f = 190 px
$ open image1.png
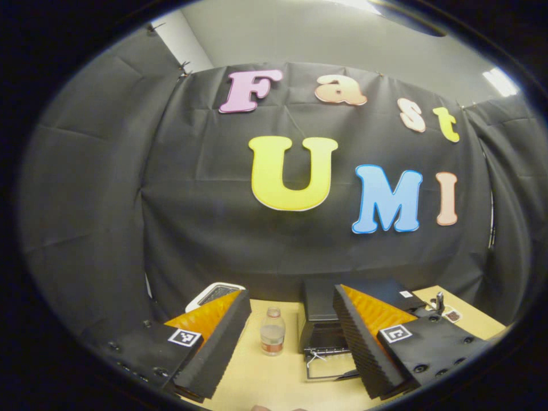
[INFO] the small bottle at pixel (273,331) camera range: 32 cm
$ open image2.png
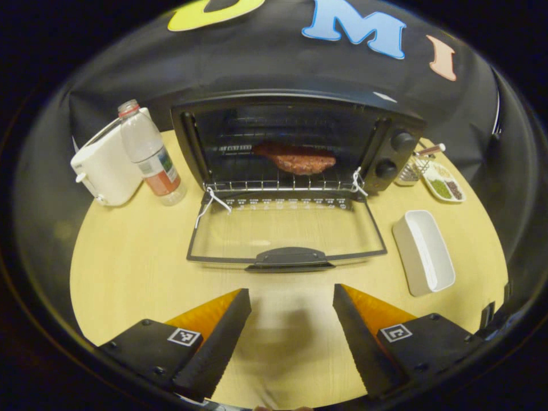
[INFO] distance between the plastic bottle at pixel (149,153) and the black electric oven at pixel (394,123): 35 cm
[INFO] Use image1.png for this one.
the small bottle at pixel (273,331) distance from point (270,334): 2 cm
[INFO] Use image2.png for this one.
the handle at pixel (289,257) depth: 20 cm
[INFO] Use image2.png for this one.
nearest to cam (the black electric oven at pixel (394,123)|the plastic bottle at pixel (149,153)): the black electric oven
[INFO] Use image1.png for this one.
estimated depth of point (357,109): 65 cm
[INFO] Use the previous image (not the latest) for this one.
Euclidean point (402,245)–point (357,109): 72 cm
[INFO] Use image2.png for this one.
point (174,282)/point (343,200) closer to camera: point (174,282)
